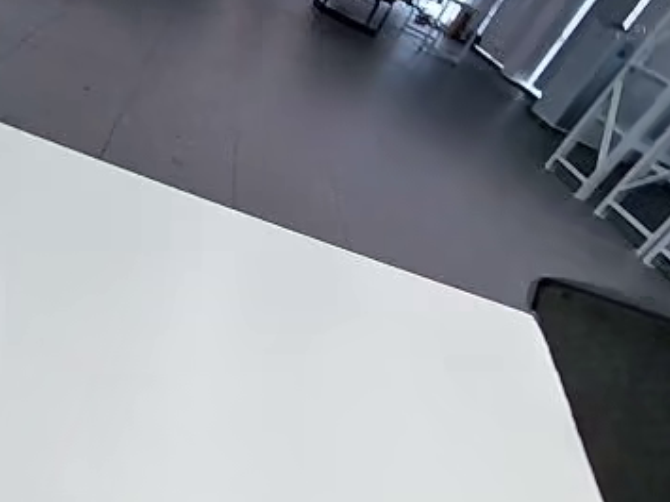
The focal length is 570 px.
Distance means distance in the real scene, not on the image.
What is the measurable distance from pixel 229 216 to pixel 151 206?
0.065 meters

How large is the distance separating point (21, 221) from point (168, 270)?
0.095m

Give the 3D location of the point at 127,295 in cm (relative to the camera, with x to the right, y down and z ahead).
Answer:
(-12.3, 2.6, 32.8)

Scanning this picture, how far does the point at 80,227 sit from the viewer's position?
0.354 m

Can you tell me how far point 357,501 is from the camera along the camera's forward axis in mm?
297

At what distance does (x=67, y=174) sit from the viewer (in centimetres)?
38.9

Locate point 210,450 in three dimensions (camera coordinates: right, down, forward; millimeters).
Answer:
(-61, 98, 277)

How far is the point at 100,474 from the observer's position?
0.238 metres

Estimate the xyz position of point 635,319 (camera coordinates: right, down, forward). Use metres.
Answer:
(0.038, 0.009, 0.079)

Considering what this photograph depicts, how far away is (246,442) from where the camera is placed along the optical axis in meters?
0.290

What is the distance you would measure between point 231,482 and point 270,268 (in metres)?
0.183

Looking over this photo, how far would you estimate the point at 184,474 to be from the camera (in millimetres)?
258

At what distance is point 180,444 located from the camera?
0.270 meters

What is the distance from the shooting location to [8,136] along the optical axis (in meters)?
0.389

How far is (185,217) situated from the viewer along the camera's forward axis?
16.50 inches
